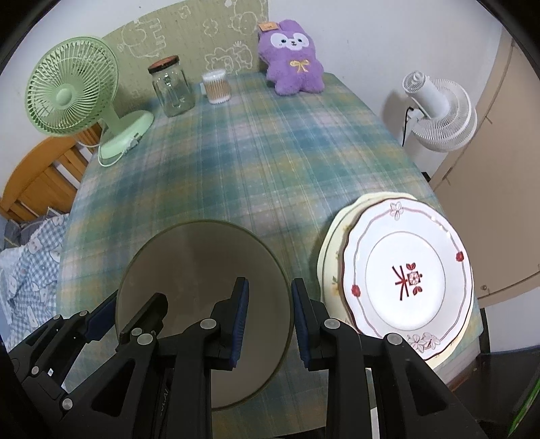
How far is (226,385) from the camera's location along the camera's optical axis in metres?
0.10

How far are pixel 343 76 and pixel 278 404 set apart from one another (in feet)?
2.55

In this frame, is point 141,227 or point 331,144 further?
point 331,144

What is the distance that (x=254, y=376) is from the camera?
0.10 meters

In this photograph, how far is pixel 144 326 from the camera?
0.319ft

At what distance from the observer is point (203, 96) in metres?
0.43

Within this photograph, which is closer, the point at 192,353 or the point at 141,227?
the point at 192,353

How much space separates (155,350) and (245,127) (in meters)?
0.37

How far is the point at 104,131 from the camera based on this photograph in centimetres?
44.0

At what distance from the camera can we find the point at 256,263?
13.1cm

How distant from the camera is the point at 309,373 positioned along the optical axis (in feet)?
0.58

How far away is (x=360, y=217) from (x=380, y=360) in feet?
0.51

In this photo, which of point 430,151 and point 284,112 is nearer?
point 284,112

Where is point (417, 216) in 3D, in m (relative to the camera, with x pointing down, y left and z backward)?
(-0.017, -0.174, -0.197)

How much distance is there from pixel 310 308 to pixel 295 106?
0.41 metres

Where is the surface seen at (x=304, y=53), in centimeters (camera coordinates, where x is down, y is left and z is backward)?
(-39.0, -8.0, -32.9)

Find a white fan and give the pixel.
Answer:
(439, 111)

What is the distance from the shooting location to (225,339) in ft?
0.24
